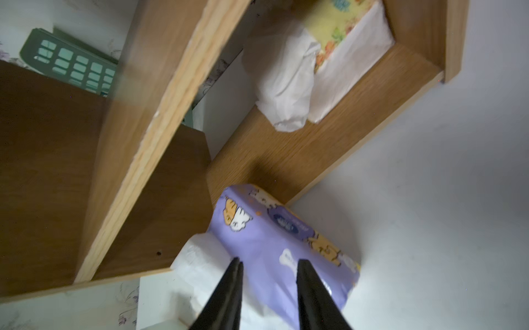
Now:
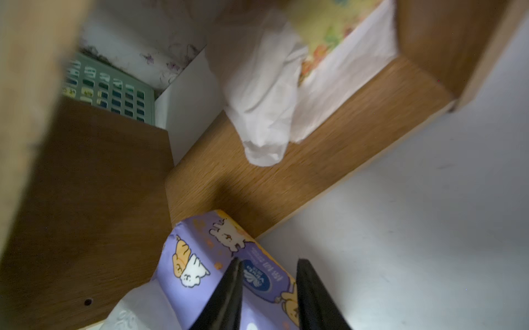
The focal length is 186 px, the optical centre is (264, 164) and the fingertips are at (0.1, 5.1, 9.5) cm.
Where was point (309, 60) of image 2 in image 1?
[322, 53]
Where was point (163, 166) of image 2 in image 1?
[203, 161]
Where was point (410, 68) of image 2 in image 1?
[405, 52]
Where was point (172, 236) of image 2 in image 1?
[222, 197]
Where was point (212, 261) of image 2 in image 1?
[254, 210]
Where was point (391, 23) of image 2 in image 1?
[383, 19]
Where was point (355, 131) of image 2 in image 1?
[362, 108]
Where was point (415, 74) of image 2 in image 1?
[409, 56]
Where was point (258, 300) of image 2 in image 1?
[290, 236]
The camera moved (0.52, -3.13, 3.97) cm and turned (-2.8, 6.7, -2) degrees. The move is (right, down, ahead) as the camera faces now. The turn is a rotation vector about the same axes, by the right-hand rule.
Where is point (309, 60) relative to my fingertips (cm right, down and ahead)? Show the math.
In image 1: (322, 53)
Lens distortion: small, but non-square pixels can throw off triangulation
Depth by eye ≈ 12.1 cm
Right of the camera ≈ 2.9 cm
Down from the camera ≈ -6.3 cm
From the fingertips = (right, down, depth) - fingertips = (2.9, -6.3, 12.1) - (0.1, 5.1, 9.5) = (2.8, -11.4, 2.6) cm
Would closing now pinch that exact spot? no
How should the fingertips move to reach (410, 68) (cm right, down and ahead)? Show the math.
In image 1: (405, 52)
Lens distortion: small
With the camera's turn undone = (405, 52) rotated by (2.8, -6.7, 2) degrees = (380, 53)
Disparity in x = 380 - 410 = -30 px
Pixels from centre = 380 - 264 = 116 px
Depth = (focal length · move right - pixels from centre · move ahead) / disparity = (186 · 0.52 - 116 · 3.97) / (-30) = (96.72 - 460.52) / (-30) = -363.8 / (-30) = 12.1 cm
Right of the camera ≈ 9.5 cm
Down from the camera ≈ -5.9 cm
From the fingertips = (right, down, depth) - fingertips = (9.5, -5.9, 12.1) - (0.1, 5.1, 9.5) = (9.4, -11.0, 2.6) cm
Would closing now pinch that exact spot? no
